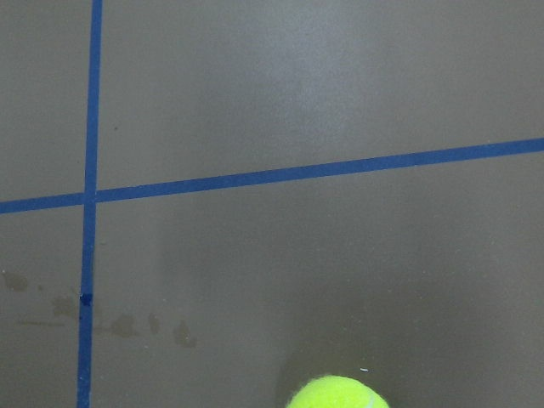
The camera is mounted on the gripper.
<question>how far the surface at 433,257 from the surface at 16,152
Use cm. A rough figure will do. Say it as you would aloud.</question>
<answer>thirty-four centimetres</answer>
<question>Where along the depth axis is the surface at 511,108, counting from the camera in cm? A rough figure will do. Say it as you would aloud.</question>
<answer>twenty-nine centimetres</answer>
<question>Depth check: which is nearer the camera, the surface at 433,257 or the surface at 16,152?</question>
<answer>the surface at 433,257</answer>
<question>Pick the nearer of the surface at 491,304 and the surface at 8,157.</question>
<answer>the surface at 491,304</answer>
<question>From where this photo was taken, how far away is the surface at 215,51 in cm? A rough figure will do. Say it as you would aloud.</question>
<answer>thirty-three centimetres</answer>
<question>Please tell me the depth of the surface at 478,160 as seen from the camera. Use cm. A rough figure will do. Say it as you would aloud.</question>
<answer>twenty-nine centimetres</answer>
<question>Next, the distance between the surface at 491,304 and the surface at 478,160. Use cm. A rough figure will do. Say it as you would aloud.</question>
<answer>ten centimetres</answer>
